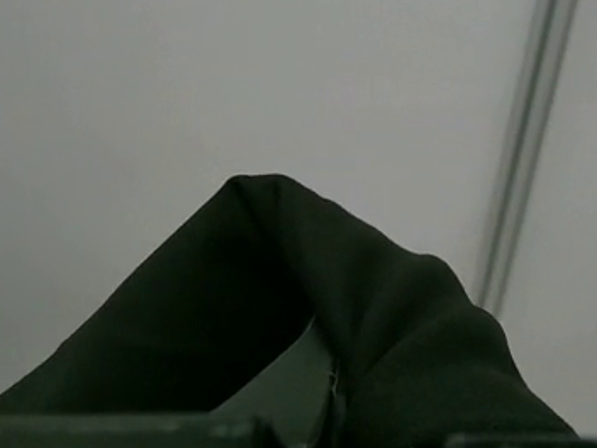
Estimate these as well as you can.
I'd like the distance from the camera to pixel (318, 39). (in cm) 41.6 centimeters
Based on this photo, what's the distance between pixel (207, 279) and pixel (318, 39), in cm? 30.0 centimeters
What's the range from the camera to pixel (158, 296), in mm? 145 millimeters
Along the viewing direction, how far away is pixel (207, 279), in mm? 147 millimeters
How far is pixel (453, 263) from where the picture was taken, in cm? 67.1 centimeters
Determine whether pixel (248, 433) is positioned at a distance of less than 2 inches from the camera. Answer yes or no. yes
